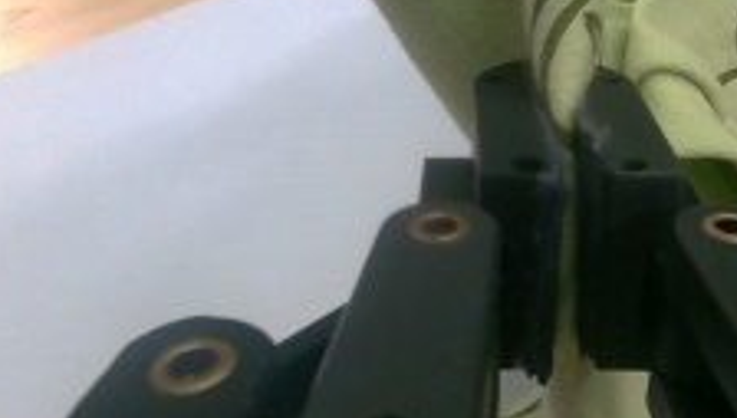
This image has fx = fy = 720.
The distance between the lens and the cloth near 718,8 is 0.16 m.
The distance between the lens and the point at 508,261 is 0.09 m.
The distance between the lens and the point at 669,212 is 0.08 m.
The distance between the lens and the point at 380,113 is 0.29 m.
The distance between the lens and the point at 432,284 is 0.07 m.
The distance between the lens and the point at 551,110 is 0.10 m.
